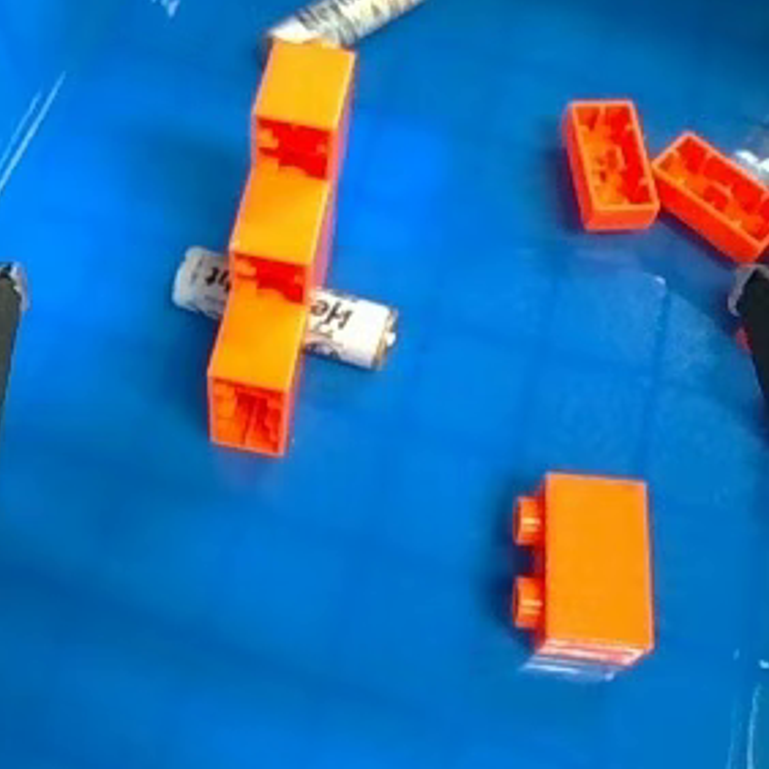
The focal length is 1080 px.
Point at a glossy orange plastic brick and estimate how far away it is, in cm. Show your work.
Position in the image: (710, 192)
Endpoints: (693, 231), (741, 168)
Apparent size = sqrt((741 - 693)^2 + (231 - 168)^2) = 79 px
True size ≈ 1.8 cm
Depth = focal length * true size / apparent size = 1080 * 1.8 / 79 = 24.6 cm
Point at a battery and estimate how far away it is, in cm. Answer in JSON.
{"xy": [353, 328], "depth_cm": 21.5}
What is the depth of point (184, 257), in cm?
23.6
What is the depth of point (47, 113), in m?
0.255
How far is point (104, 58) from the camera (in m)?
0.264
